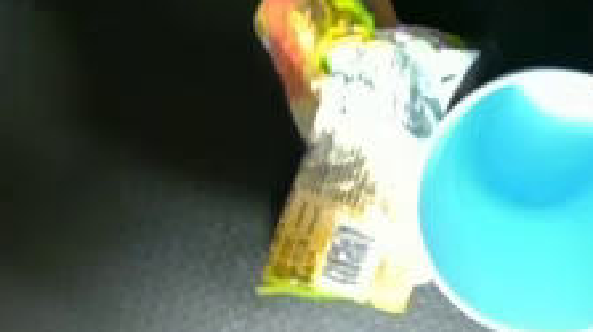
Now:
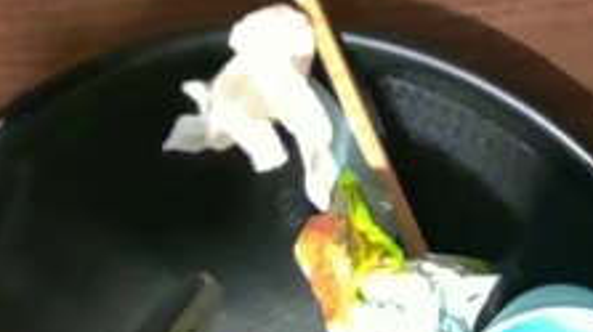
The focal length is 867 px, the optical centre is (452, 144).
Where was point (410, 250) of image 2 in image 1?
[381, 20]
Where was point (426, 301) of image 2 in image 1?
[397, 77]
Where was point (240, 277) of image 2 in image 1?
[194, 56]
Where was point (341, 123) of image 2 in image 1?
out of view
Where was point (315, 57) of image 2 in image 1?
out of view
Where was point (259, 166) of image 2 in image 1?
out of view
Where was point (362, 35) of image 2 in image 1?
out of view
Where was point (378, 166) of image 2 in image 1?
out of view
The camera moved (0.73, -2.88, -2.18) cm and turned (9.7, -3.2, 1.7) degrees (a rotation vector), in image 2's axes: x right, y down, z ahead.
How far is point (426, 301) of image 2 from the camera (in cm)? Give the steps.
Same point in image 1: (397, 77)
Lens distortion: small
Without the rotation = (397, 77) rotated by (-9.7, 3.2, -1.7) degrees = (446, 225)
Shift in y = 225 - 301 = -76 px
Pixels from centre = 225 - 144 = 81 px
Depth = (focal length * move down - pixels from centre * move ahead) / shift = (867 * (-2.88) - 81 * (-2.18)) / (-76) = (-2496.96 - (-176.58)) / (-76) = -2320.38 / (-76) = 30.5 cm
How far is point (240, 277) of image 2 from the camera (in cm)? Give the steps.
Same point in image 1: (194, 56)
Lens distortion: small
Without the rotation = (194, 56) rotated by (-9.7, 3.2, -1.7) degrees = (246, 210)
Shift in y = 210 - 277 = -67 px
Pixels from centre = 210 - 144 = 66 px
Depth = (focal length * move down - pixels from centre * move ahead) / shift = (867 * (-2.88) - 66 * (-2.18)) / (-67) = (-2496.96 - (-143.88)) / (-67) = -2353.08 / (-67) = 35.1 cm
